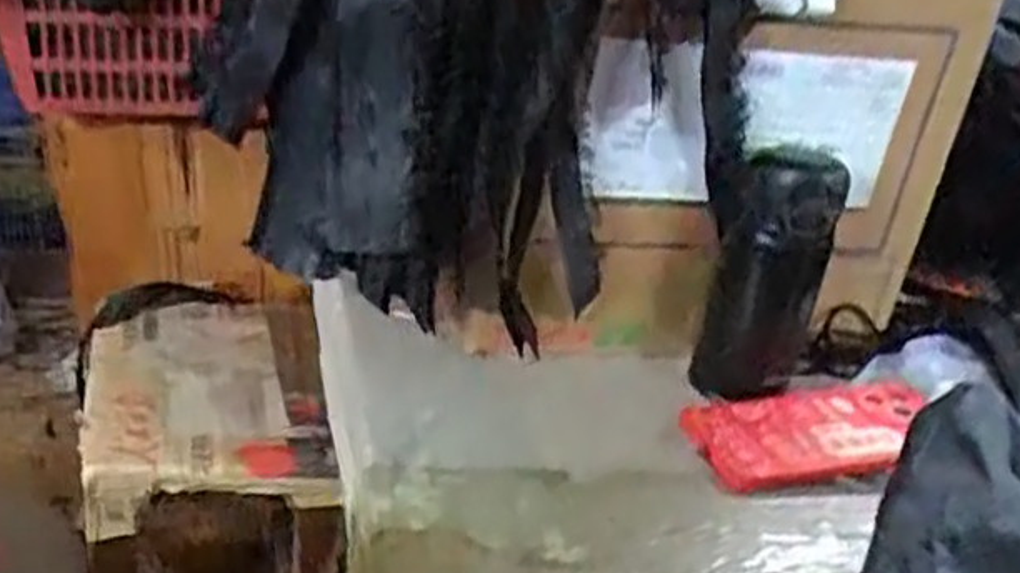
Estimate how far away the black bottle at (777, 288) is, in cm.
74.3
